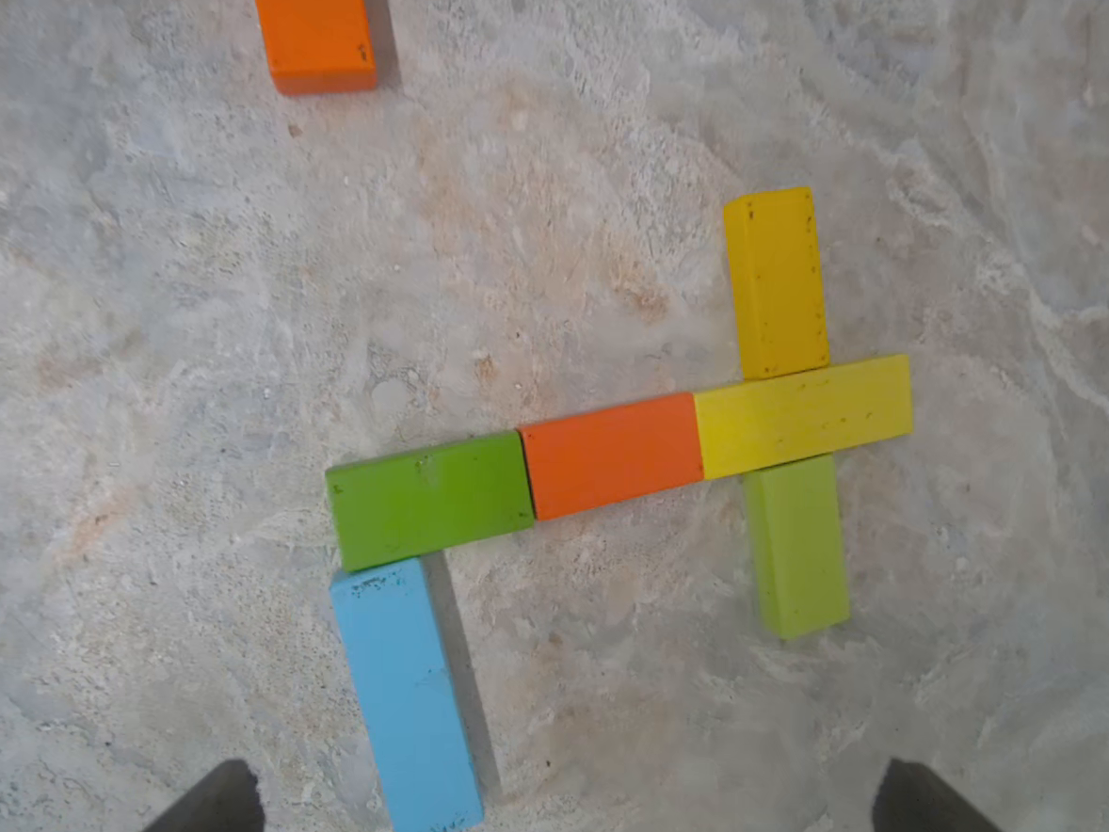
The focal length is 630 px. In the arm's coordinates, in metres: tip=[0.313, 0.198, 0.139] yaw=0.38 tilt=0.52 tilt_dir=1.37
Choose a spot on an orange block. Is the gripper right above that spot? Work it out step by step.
Orange block: at (616, 455)
Spot straight below the gripper: (457, 569)
Offset right in the picture ≈ 0.049 m
Offset up in the picture ≈ 0.037 m
Picture right, in the arm's axes = (cos(yaw), sin(yaw)) = (cos(0.38), sin(0.38)) = (0.929, 0.371)
Picture up, in the arm's axes = (-sin(yaw), cos(yaw)) = (-0.371, 0.929)
Move = offset right × picture right + offset up × picture up = 0.049 × (0.929, 0.371) + 0.037 × (-0.371, 0.929) = (0.032, 0.053) m
Goal = tip + move = (0.313, 0.198) + (0.032, 0.053) = (0.345, 0.251) m
Length of the move = √(0.032² + 0.053²) = 0.062 m
Lined up (within 0.02 m)? 0.062 ≥ 0.02, so no
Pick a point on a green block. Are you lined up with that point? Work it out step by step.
Green block: at (421, 502)
Spot straight below the gripper: (457, 569)
Offset right in the picture ≈ -0.014 m
Offset up in the picture ≈ 0.025 m
Picture right, in the arm's axes = (cos(yaw), sin(yaw)) = (cos(0.38), sin(0.38)) = (0.929, 0.371)
Picture up, in the arm's axes = (-sin(yaw), cos(yaw)) = (-0.371, 0.929)
Move = offset right × picture right + offset up × picture up = -0.014 × (0.929, 0.371) + 0.025 × (-0.371, 0.929) = (-0.022, 0.018) m
Goal = tip + move = (0.313, 0.198) + (-0.022, 0.018) = (0.291, 0.216) m
Length of the move = √((-0.022)² + 0.018²) = 0.028 m
Lined up (within 0.02 m)? 0.028 ≥ 0.02, so no
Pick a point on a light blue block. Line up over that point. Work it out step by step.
Light blue block: at (402, 686)
Spot straight below the gripper: (457, 569)
Offset right in the picture ≈ -0.020 m
Offset up in the picture ≈ -0.031 m
Picture right, in the arm's axes = (cos(yaw), sin(yaw)) = (cos(0.38), sin(0.38)) = (0.929, 0.371)
Picture up, in the arm's axes = (-sin(yaw), cos(yaw)) = (-0.371, 0.929)
Move = offset right × picture right + offset up × picture up = -0.020 × (0.929, 0.371) + (-0.031) × (-0.371, 0.929) = (-0.007, -0.036) m
Goal = tip + move = (0.313, 0.198) + (-0.007, -0.036) = (0.306, 0.162) m
Length of the move = √((-0.007)² + (-0.036)²) = 0.037 m
Lined up before moving (within 0.02 m)? 0.037 ≥ 0.02, so no
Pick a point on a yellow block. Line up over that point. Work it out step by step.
Yellow block: at (766, 424)
Spot straight below the gripper: (457, 569)
Offset right in the picture ≈ 0.109 m
Offset up in the picture ≈ 0.047 m
Picture right, in the arm's axes = (cos(yaw), sin(yaw)) = (cos(0.38), sin(0.38)) = (0.929, 0.371)
Picture up, in the arm's axes = (-sin(yaw), cos(yaw)) = (-0.371, 0.929)
Move = offset right × picture right + offset up × picture up = 0.109 × (0.929, 0.371) + 0.047 × (-0.371, 0.929) = (0.084, 0.084) m
Goal = tip + move = (0.313, 0.198) + (0.084, 0.084) = (0.397, 0.282) m
Length of the move = √(0.084² + 0.084²) = 0.119 m
Lined up before moving (within 0.02 m)? 0.119 ≥ 0.02, so no
